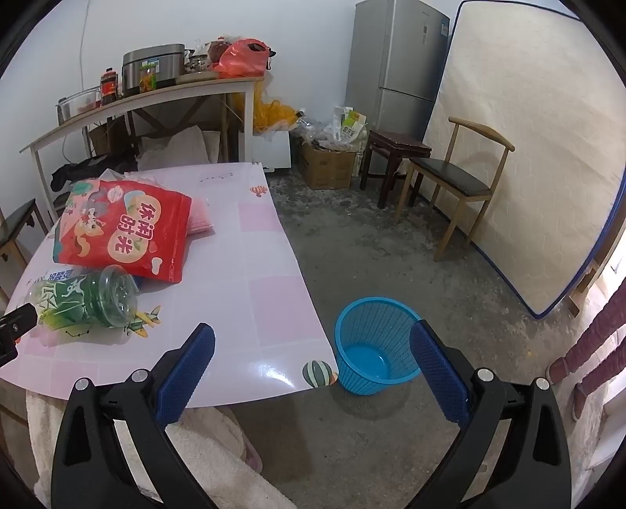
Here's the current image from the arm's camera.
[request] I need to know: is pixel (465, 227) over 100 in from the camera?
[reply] nope
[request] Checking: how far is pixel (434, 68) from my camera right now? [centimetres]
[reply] approx. 124.3 cm
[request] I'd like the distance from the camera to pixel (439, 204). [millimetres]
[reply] approx. 1483 mm
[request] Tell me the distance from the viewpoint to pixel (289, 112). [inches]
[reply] approx. 64.9 in
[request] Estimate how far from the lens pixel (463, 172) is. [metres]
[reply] approx. 1.079 m
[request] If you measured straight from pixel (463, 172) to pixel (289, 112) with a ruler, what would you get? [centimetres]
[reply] approx. 134.2 cm
